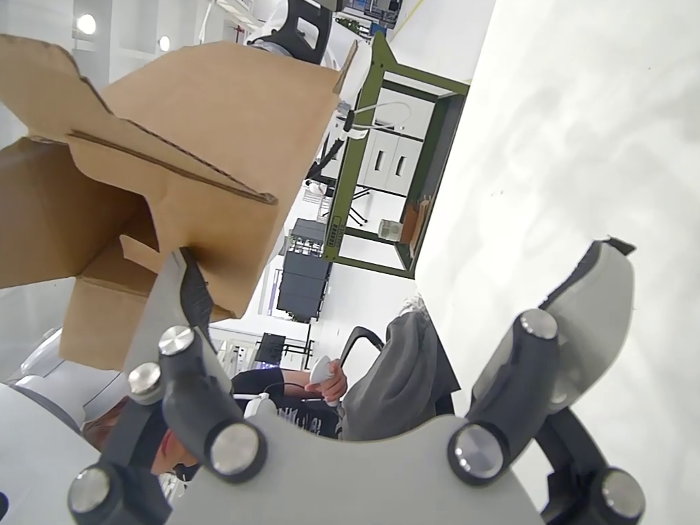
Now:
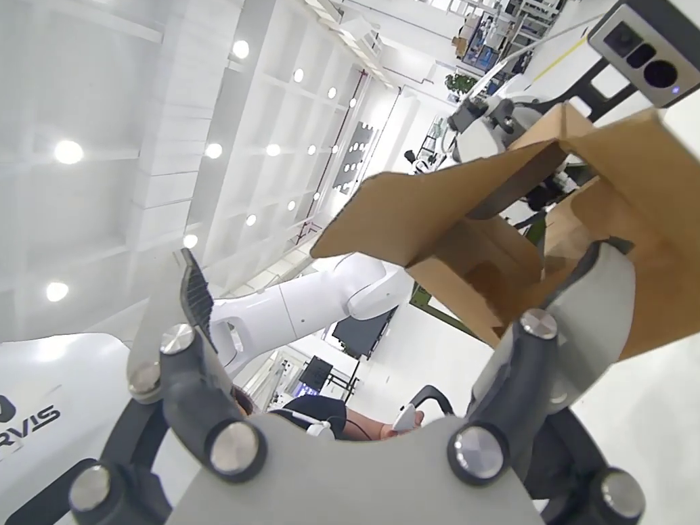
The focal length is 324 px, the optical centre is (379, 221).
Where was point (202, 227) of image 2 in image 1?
hidden
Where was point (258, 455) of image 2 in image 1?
on the gripper
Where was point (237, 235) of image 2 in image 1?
hidden
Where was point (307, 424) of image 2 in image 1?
[249, 398]
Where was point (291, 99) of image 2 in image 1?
hidden
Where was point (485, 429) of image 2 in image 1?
on the gripper
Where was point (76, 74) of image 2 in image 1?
out of view
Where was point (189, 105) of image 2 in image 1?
hidden
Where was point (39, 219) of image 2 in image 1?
out of view
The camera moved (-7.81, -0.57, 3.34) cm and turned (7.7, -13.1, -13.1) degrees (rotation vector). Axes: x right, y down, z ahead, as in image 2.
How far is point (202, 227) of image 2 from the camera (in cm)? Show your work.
In image 1: hidden, so can't triangulate
Depth by eye ≈ 454.4 cm
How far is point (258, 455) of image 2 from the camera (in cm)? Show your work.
In image 1: it moves with the camera, so can't triangulate
Depth by eye ≈ 5.2 cm
